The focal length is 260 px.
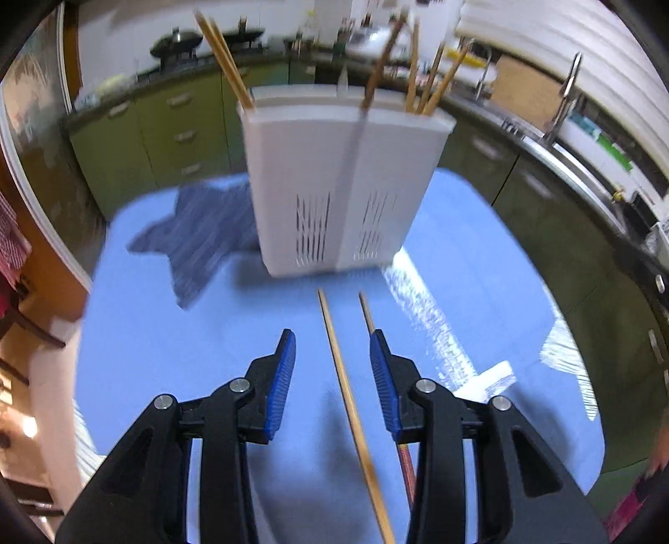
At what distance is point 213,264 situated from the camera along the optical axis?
247mm

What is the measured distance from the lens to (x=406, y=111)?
0.18 metres

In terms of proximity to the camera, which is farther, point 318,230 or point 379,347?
point 318,230

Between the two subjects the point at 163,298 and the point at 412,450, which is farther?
the point at 163,298

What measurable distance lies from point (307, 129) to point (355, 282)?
15.7 cm

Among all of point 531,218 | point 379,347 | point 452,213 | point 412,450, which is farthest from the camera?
point 531,218

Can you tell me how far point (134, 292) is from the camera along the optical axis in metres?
0.21

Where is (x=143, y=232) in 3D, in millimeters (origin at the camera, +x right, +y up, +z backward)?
(-244, 54, -266)

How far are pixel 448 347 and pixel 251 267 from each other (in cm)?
20.6

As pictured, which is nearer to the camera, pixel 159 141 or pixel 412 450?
pixel 412 450

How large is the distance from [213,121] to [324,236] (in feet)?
4.57

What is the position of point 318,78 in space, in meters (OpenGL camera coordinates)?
(-0.062, 0.950, -0.979)

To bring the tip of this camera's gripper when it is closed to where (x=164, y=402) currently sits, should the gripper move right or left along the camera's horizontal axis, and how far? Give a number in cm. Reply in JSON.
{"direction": "left", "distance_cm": 5.4}

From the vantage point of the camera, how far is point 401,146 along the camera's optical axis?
150 mm

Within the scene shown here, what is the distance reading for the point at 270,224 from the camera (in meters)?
0.19

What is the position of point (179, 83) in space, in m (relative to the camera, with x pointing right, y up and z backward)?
(-0.753, 0.943, -0.834)

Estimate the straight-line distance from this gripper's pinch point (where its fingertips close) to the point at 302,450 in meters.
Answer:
0.10

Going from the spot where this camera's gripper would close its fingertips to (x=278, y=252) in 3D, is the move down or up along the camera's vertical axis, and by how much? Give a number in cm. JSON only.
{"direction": "up", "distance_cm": 5.3}

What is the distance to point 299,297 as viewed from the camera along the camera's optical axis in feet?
0.77

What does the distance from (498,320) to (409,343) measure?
4.63 inches

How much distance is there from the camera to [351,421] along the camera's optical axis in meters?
0.17

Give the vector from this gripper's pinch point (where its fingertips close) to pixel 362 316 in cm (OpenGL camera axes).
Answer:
(2.8, -0.3, -10.0)

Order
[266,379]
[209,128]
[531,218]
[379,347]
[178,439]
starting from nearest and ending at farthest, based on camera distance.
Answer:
[178,439] < [266,379] < [379,347] < [531,218] < [209,128]

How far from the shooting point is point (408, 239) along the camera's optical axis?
11.66 inches

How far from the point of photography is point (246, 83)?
1.06 metres

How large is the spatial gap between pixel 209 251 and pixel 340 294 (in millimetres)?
148
